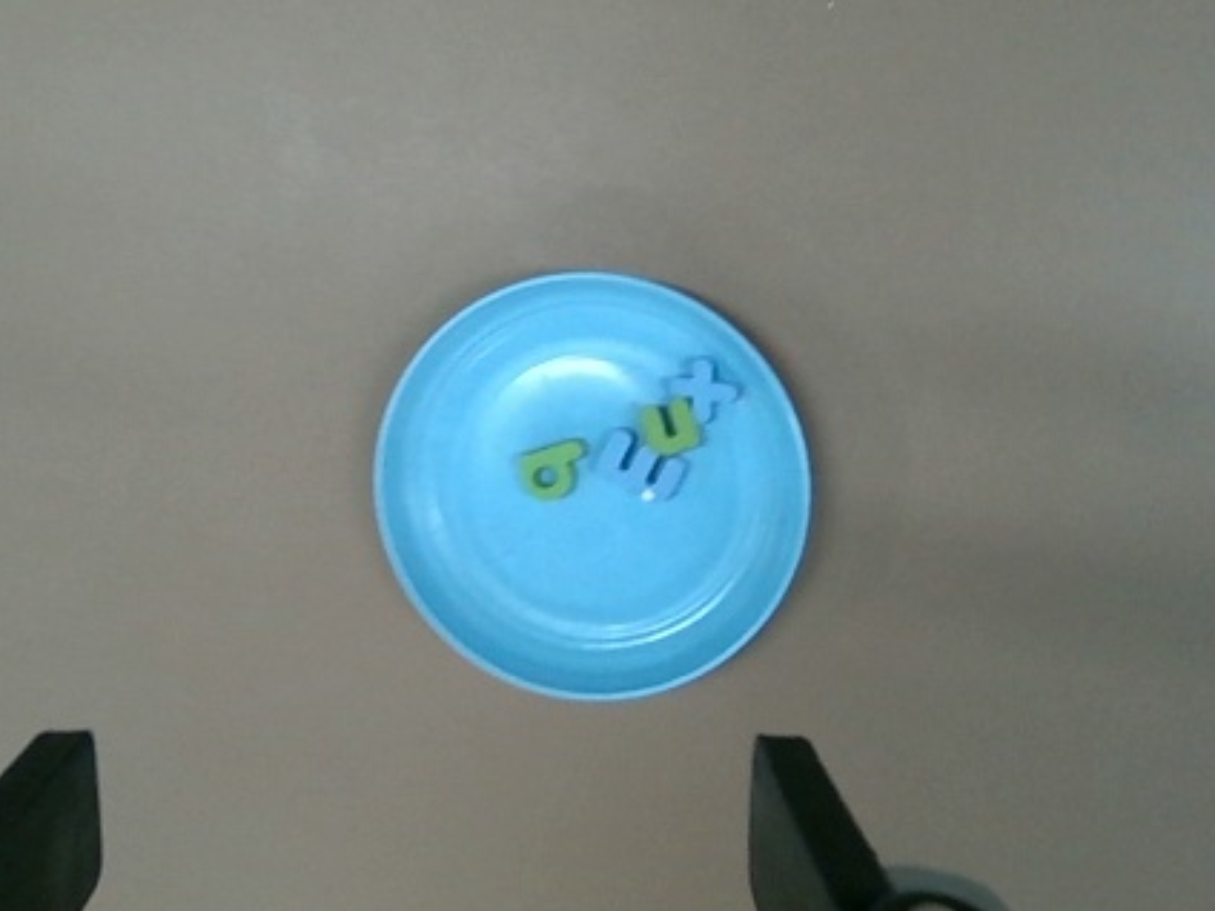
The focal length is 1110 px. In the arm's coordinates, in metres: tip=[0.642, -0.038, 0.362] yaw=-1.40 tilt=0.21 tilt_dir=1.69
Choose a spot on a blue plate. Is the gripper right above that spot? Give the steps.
Blue plate: pixel (588, 451)
Going straight down, the gripper lands at: (631, 450)
Gap right in the picture ≈ -0.021 m
Gap up in the picture ≈ -0.002 m
Picture right, in the arm's axes = (cos(yaw), sin(yaw)) = (cos(-1.40), sin(-1.40)) = (0.170, -0.985)
Picture up, in the arm's axes = (-sin(yaw), cos(yaw)) = (0.985, 0.170)
Move = gap right × picture right + gap up × picture up = -0.021 × (0.170, -0.985) + (-0.002) × (0.985, 0.170) = (-0.006, 0.020) m
Goal = tip + move = (0.642, -0.038) + (-0.006, 0.020) = (0.636, -0.018) m
Distance to move = √((-0.006)² + 0.020²) = 0.021 m
Lined up (within 0.02 m)? 0.021 ≥ 0.02, so no
